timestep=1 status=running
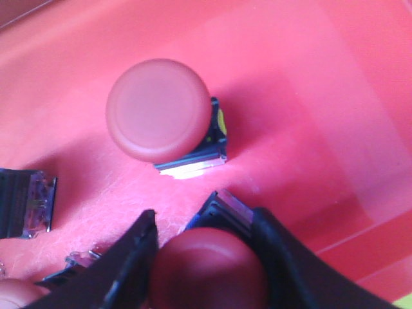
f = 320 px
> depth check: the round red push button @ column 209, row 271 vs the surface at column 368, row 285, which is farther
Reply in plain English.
The more distant is the surface at column 368, row 285.
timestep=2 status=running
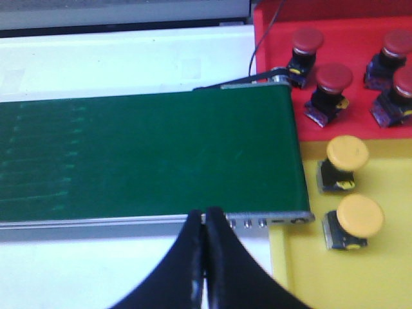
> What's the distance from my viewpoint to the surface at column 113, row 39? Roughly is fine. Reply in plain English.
Its depth is about 521 mm.
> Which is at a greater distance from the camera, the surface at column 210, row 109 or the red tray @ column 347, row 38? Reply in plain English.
the red tray @ column 347, row 38
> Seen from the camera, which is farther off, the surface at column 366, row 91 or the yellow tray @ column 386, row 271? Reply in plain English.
Probably the surface at column 366, row 91.
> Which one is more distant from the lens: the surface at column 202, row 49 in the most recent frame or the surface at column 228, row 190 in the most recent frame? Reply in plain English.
The surface at column 202, row 49 in the most recent frame is the more distant one.
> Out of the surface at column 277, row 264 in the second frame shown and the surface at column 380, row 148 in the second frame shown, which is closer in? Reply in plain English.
The surface at column 277, row 264 in the second frame shown is in front.
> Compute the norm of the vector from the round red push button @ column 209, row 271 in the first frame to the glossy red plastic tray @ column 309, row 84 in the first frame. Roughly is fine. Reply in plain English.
That's roughly 136 mm.
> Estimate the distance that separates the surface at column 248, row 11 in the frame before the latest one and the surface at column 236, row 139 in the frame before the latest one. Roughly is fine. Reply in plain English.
Close to 83 mm.
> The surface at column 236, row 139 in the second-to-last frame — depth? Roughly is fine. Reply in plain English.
Roughly 186 mm.
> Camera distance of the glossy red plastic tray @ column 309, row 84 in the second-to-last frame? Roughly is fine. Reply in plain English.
The camera is 187 mm from the glossy red plastic tray @ column 309, row 84 in the second-to-last frame.
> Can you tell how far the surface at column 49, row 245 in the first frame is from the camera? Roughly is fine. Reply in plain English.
Roughly 186 mm from the viewpoint.
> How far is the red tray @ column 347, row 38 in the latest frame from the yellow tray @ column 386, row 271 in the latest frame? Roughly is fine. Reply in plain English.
Approximately 324 mm.
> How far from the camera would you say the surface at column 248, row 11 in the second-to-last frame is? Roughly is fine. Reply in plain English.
It's about 200 mm away.
